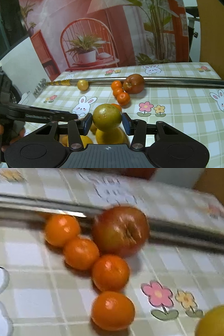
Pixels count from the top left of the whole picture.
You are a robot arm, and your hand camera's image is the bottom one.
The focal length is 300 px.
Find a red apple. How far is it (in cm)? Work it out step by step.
Position in the image: (121, 231)
Opposite edges: (103, 211), (138, 249)
Size in pixels = √((138 - 103)² + (249 - 211)²) = 52 px
Actual size ≈ 5.5 cm
Distance from the camera = focal length · actual size / size in pixels = 300 · 5.5 / 52 = 31.7 cm
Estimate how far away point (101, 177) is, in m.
0.490
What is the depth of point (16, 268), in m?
0.283
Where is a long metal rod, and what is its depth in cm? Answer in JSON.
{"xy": [3, 203], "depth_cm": 30.7}
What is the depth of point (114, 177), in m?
0.508
